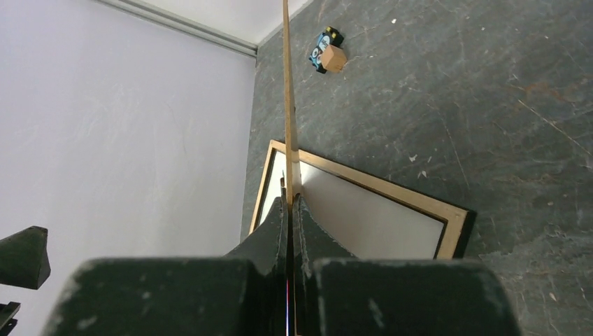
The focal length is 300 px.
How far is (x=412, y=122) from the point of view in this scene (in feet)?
1.24

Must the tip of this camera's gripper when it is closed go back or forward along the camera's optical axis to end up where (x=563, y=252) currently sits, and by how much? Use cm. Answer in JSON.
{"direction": "forward", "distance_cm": 9.1}

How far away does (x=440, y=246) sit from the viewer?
31.4cm

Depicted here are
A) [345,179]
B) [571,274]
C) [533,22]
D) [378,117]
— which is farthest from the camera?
[345,179]

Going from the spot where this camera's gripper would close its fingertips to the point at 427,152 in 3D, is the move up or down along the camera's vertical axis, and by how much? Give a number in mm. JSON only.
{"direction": "up", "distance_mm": 36}

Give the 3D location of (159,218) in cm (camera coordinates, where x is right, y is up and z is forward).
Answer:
(-33.3, -12.1, 74.2)

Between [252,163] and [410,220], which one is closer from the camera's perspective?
[410,220]

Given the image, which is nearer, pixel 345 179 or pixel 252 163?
pixel 345 179

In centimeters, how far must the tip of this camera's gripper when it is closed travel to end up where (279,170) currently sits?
47.9

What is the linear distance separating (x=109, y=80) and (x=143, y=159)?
0.644 feet

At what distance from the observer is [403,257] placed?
0.36 m

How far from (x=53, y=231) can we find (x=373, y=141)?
0.67 meters

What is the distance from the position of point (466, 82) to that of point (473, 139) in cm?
6.4

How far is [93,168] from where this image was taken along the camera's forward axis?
67.4 centimetres

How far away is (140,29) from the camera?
73.8 centimetres

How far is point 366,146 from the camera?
0.44m

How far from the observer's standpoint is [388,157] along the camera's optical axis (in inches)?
15.81

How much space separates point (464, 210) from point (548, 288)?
8.7 cm

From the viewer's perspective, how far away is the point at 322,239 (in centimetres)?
9.0

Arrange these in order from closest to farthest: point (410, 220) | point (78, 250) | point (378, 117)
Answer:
point (410, 220)
point (378, 117)
point (78, 250)

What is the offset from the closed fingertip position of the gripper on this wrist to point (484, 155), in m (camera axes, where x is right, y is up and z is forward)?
(0.192, 0.031, 0.151)

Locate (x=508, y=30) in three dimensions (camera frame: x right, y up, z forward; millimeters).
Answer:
(212, 137, 297)

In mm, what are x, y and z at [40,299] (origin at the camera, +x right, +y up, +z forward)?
(-520, -266, 612)

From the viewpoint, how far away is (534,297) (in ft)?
0.83

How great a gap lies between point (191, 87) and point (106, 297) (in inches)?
33.09

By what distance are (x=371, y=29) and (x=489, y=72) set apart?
0.681ft

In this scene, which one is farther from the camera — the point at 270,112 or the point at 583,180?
the point at 270,112
